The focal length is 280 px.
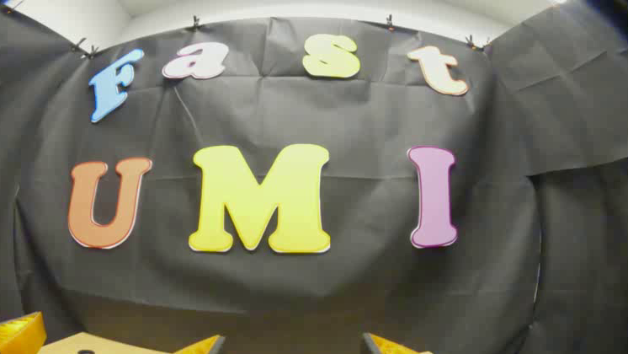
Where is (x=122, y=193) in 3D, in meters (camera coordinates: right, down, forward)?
(-0.528, 0.025, 0.618)

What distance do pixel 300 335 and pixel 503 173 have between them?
2.756ft

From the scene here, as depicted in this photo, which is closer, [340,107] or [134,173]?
[134,173]

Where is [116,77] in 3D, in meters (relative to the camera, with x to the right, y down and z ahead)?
(-0.658, -0.445, 0.703)

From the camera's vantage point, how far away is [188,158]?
66.9 centimetres

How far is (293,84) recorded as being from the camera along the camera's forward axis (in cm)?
78.1

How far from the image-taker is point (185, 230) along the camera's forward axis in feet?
2.011

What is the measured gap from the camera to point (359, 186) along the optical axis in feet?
2.269

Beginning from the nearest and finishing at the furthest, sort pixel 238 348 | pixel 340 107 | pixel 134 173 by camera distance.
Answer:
pixel 238 348 → pixel 134 173 → pixel 340 107

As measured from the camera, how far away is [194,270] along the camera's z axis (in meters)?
0.580

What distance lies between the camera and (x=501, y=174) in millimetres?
737

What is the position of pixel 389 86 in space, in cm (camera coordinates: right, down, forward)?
(24.5, -34.4, 82.3)

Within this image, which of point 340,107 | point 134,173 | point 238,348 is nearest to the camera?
point 238,348

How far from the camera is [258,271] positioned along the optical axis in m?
0.597

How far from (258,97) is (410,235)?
1.975ft

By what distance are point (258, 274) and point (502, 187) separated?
0.799 metres

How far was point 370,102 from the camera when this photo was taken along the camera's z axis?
2.608 feet

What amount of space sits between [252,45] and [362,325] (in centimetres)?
104.1

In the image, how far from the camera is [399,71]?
2.787ft

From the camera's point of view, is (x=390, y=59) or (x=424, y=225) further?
(x=390, y=59)

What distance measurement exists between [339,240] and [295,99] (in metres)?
0.463

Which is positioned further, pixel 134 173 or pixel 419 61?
pixel 419 61

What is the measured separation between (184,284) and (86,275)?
329 millimetres
